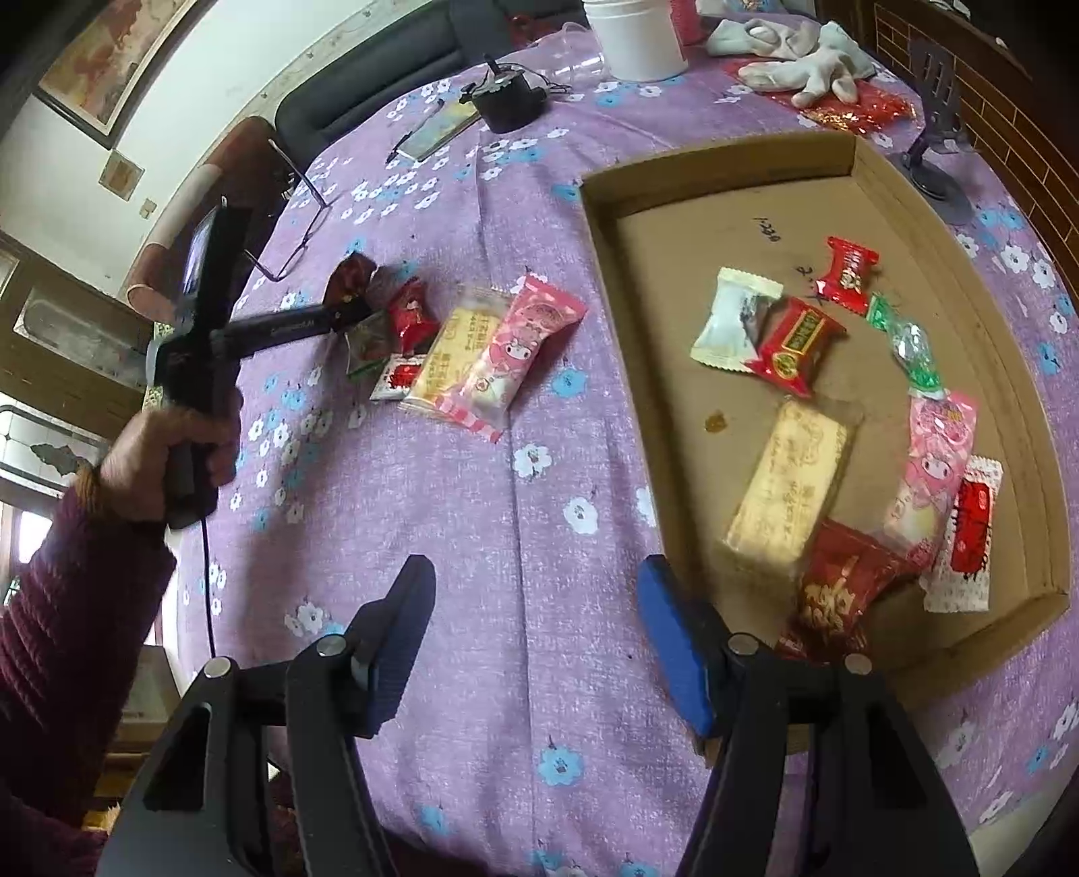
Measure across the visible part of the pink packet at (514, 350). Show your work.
Physical size ≈ 9.6 cm
Opposite edges: (463, 425), (558, 288)
Apparent size = √((558 - 463)² + (425 - 288)²) = 167 px
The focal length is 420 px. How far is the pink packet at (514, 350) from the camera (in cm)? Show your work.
Distance from the camera = focal length · physical size / apparent size = 420 · 9.6 / 167 = 24.1 cm
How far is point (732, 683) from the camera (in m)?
0.068
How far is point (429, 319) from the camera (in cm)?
27.2
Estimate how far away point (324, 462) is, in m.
0.284
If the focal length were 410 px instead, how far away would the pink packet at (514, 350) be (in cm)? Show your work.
Distance from the camera = focal length · physical size / apparent size = 410 · 9.6 / 167 = 23.6 cm
